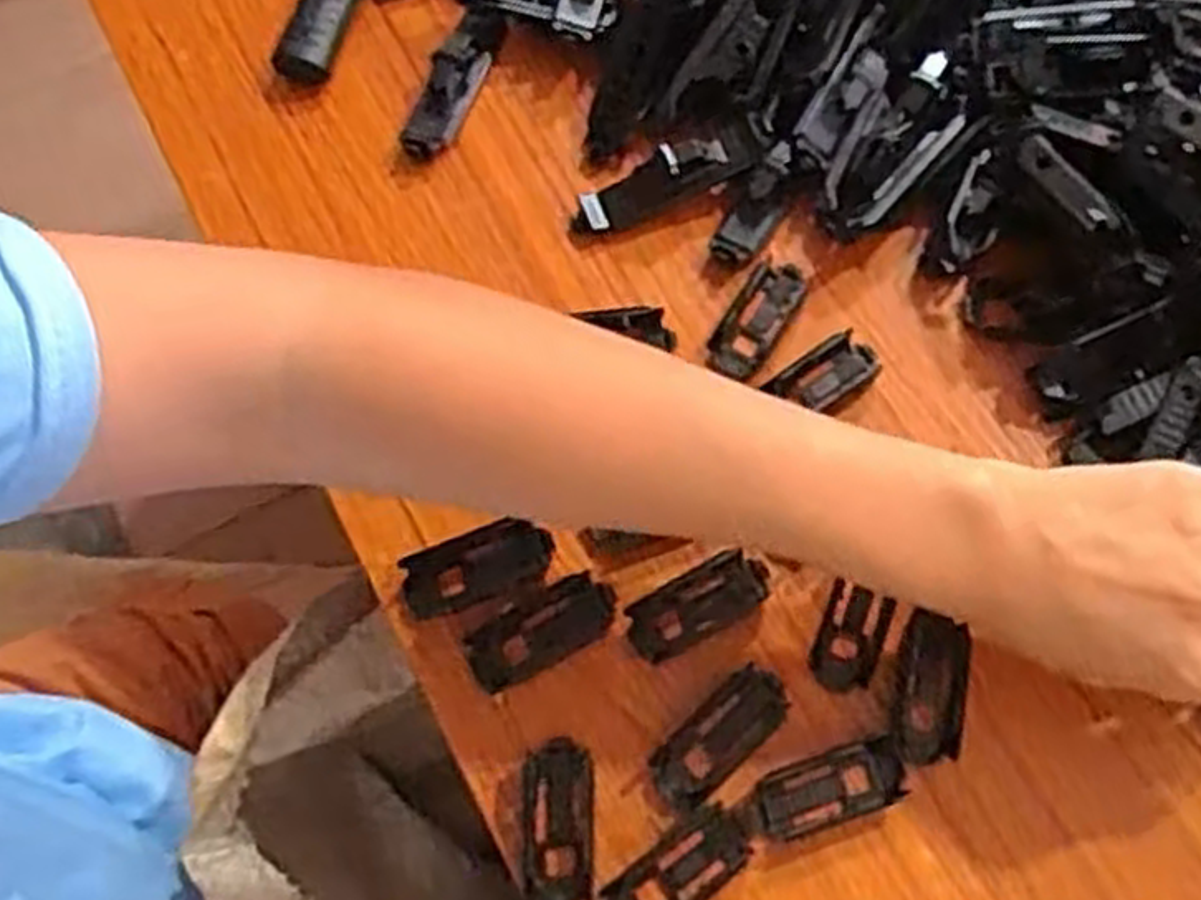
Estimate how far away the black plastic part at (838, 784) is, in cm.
38.7
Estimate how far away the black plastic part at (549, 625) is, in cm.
40.3
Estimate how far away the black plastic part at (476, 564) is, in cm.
40.6
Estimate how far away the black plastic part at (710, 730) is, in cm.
39.4
